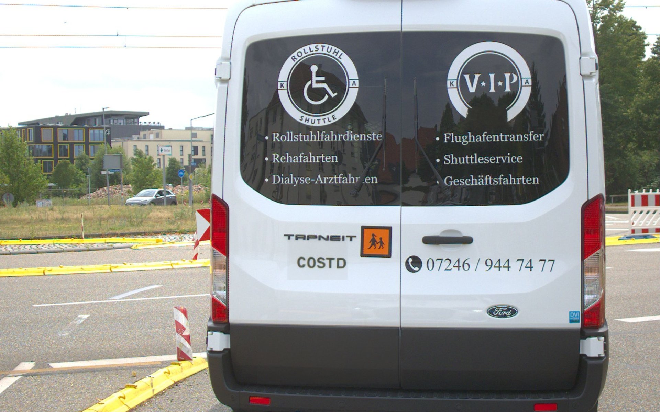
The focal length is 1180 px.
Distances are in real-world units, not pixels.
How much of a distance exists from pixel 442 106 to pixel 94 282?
1172 centimetres

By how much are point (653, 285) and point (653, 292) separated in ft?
3.19

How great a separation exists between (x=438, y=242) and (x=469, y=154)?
42cm

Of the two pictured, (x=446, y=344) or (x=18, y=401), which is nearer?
(x=446, y=344)

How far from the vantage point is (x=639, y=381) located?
8629 millimetres

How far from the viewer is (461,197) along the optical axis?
5.35 m

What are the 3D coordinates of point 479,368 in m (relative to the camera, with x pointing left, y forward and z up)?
(-0.69, 5.33, -0.75)

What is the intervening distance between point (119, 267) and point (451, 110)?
13.0 metres

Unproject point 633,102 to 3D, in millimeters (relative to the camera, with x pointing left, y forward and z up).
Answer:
(-17920, 69083, 5780)

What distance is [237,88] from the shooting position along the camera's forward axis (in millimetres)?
5562

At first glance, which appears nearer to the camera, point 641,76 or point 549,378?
point 549,378

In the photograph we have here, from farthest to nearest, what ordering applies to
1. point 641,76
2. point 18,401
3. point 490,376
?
point 641,76
point 18,401
point 490,376

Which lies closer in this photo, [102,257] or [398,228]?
[398,228]

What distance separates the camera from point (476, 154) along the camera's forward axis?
5.48 m

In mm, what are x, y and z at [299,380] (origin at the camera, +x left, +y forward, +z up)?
(132, 5574, -840)

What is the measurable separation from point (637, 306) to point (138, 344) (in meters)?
5.93

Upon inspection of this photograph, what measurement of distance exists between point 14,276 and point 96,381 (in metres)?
8.72

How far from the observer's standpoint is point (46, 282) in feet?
53.9

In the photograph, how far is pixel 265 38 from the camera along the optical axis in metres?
5.59

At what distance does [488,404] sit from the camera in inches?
209

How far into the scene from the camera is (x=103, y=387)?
28.2 ft

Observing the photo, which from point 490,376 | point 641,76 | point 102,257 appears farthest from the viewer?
point 641,76

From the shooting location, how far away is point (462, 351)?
209 inches
